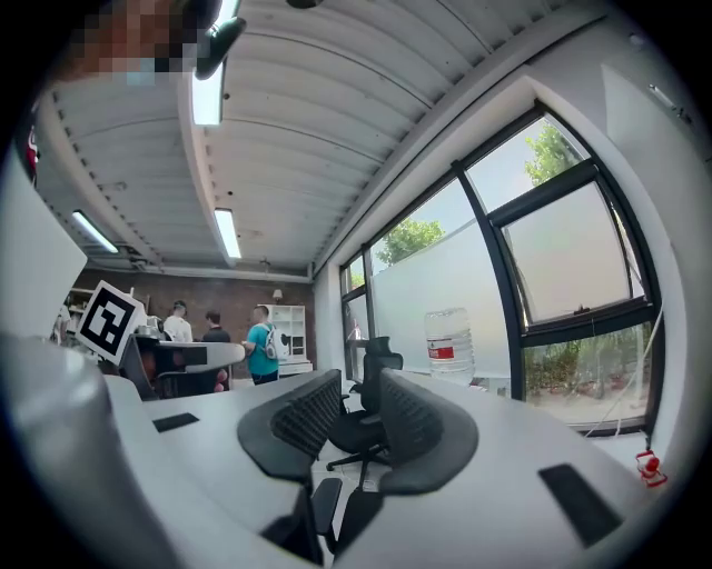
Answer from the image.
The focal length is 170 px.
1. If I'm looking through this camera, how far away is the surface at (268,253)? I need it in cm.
Estimated at 339.3 centimetres.
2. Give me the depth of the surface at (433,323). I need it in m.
Around 0.892 metres.
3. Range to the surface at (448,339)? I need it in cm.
Looks like 77.6 centimetres.
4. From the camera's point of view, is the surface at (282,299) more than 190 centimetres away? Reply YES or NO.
YES
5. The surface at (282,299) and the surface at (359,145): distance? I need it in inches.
Looks like 140.3 inches.
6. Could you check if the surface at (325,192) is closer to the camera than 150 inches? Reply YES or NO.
YES
